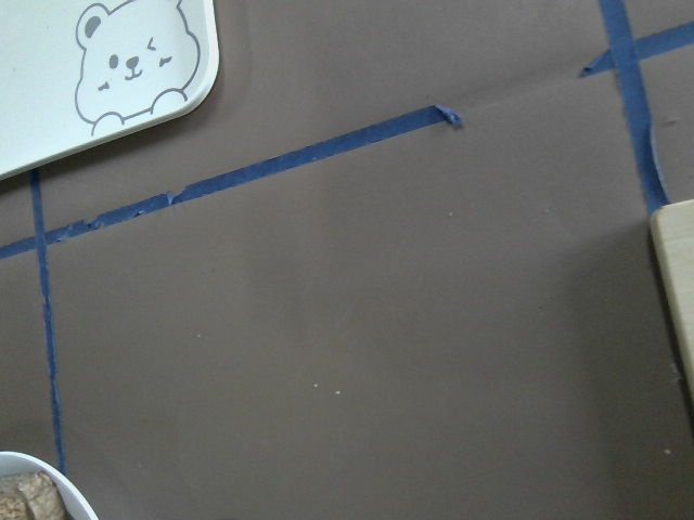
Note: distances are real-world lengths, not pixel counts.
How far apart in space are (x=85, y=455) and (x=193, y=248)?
0.554ft

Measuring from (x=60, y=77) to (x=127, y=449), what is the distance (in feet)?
0.908

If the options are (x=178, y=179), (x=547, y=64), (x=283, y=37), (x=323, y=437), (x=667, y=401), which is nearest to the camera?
(x=667, y=401)

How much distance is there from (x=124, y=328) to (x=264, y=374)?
0.373 ft

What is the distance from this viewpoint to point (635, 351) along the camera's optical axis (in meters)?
0.227

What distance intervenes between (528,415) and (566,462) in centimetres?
2.6

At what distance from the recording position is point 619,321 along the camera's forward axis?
9.07 inches

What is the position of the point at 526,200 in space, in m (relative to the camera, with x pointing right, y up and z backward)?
(0.089, 0.029, -0.250)

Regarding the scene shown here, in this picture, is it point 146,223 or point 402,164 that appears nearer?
point 402,164

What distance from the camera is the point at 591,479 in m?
0.231

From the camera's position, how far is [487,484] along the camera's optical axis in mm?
249

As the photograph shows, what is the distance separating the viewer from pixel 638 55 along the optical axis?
0.234 metres

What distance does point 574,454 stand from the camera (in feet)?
0.770

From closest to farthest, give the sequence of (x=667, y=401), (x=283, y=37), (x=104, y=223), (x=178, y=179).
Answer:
(x=667, y=401) < (x=283, y=37) < (x=178, y=179) < (x=104, y=223)

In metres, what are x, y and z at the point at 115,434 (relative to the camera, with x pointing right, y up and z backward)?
(-0.159, -0.120, -0.341)

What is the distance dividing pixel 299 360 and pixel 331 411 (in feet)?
0.111

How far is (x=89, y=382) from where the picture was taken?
352mm

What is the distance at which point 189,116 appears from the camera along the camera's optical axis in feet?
1.092

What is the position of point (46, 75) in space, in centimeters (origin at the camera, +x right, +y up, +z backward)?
(-23.2, 14.1, -38.4)

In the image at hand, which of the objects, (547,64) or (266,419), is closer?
(547,64)

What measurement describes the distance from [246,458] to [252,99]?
0.726ft

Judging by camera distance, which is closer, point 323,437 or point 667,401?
point 667,401

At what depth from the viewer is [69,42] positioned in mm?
376
